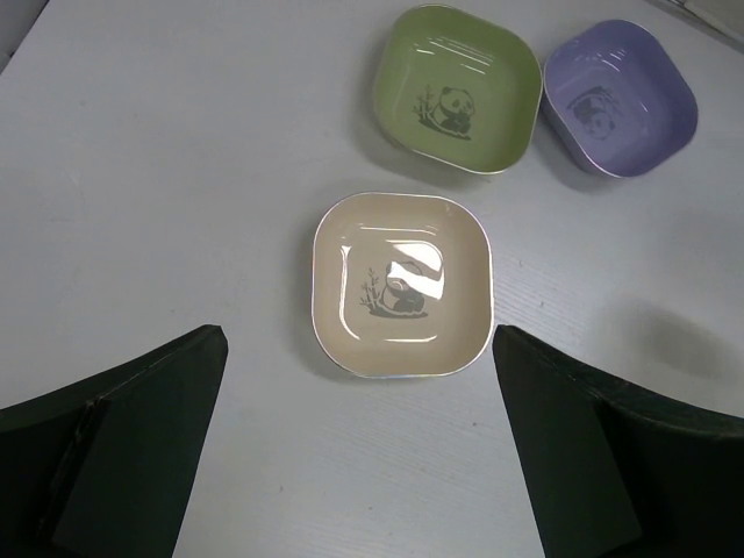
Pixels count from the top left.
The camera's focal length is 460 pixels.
The gripper must shift which way to line up with the green plate at (458, 86), left or right?
[A] right [B] left
A
Tell me whether the cream panda-printed plate at (401, 262) is left or right of the end effector.
[A] left [B] right
B
From fingertips to the lavender plate at (621, 105), what's the distance?
[A] 258 mm [B] 1264 mm [C] 439 mm [D] 744 mm
C
By how much should the gripper move forward to bring its tips level with the cream panda-printed plate at (401, 262)?
[A] 177 mm [B] 385 mm
A
